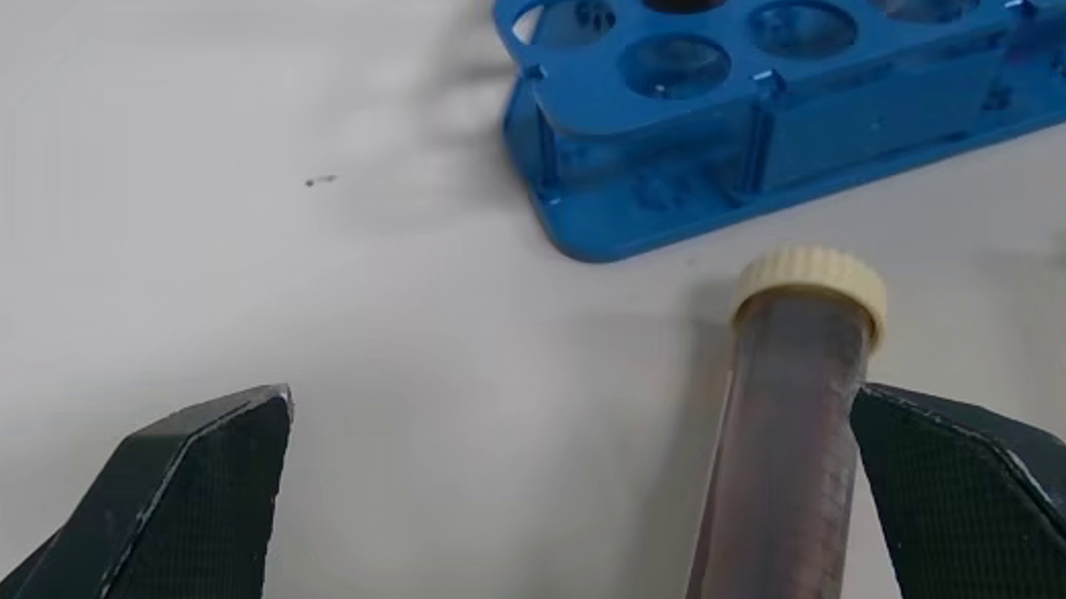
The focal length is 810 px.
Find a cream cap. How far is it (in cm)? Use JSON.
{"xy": [795, 267], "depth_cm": 17.9}
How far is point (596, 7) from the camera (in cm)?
22.8
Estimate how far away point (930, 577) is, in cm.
8.4
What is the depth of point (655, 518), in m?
0.175
